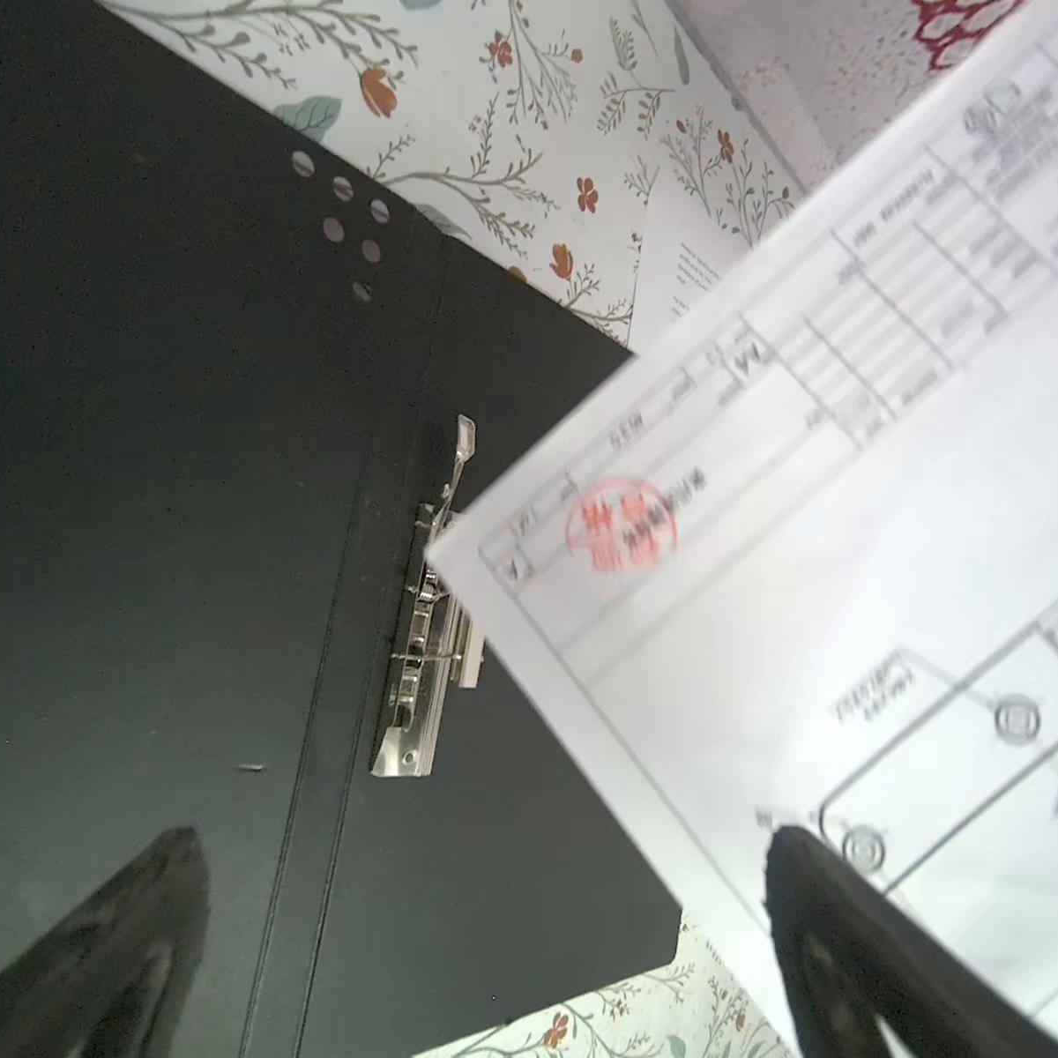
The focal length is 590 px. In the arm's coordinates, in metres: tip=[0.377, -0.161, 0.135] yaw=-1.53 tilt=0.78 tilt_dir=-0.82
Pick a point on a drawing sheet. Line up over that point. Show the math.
Drawing sheet: at (979, 549)
Spot straight below the gripper: (250, 694)
Offset right in the image ≈ 0.096 m
Offset up in the image ≈ 0.046 m
Image right, in the arm's axes = (cos(yaw), sin(yaw)) = (cos(-1.53), sin(-1.53)) = (0.041, -0.999)
Image up, in the arm's axes = (-sin(yaw), cos(yaw)) = (0.999, 0.041)
Move = offset right × image right + offset up × image up = 0.096 × (0.041, -0.999) + 0.046 × (0.999, 0.041) = (0.050, -0.094) m
New position = tip + move = (0.377, -0.161) + (0.050, -0.094) = (0.427, -0.255) m
Length of the move = √(0.050² + (-0.094)²) = 0.106 m
Already lined up (within 0.02 m)? 0.106 ≥ 0.02, so no
